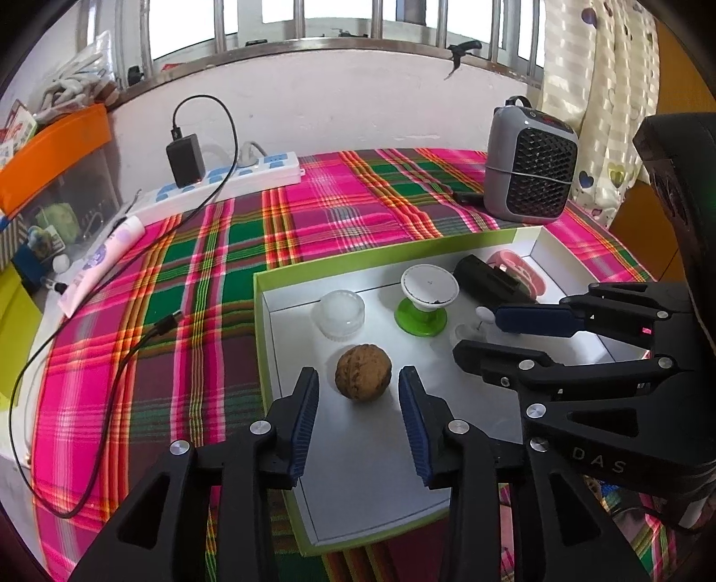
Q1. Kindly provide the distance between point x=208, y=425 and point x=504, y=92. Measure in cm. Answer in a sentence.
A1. The distance is about 74.9 cm.

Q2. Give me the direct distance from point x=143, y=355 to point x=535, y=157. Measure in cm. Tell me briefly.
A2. About 38.1 cm, straight-line.

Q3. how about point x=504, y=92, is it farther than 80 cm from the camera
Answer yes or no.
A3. no

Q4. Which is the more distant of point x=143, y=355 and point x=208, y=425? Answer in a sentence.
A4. My answer is point x=143, y=355.

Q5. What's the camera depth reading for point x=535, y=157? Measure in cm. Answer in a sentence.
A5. I'd say 20.3 cm.

